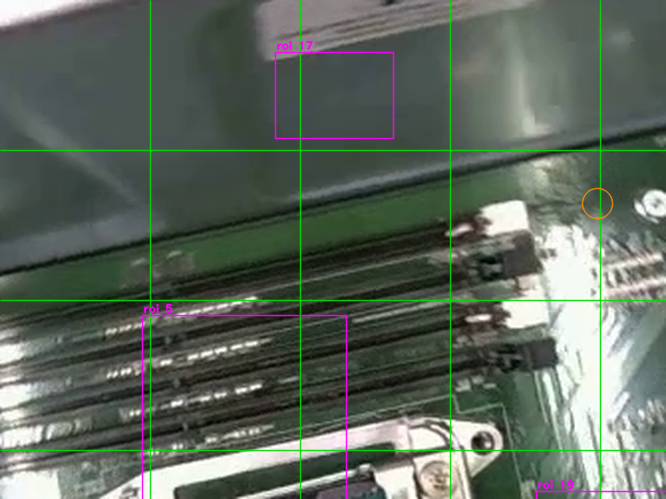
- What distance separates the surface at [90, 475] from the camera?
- Somewhere near 18.1 cm.
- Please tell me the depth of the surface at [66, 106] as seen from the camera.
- It's about 9.1 cm away.
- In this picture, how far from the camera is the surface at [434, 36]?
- I'd estimate 9.4 cm.
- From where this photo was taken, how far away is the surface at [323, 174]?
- Somewhere near 16.3 cm.
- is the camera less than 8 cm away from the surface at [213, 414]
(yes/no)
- No
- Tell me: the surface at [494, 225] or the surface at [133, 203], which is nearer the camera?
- Pretty sure it's the surface at [133, 203].
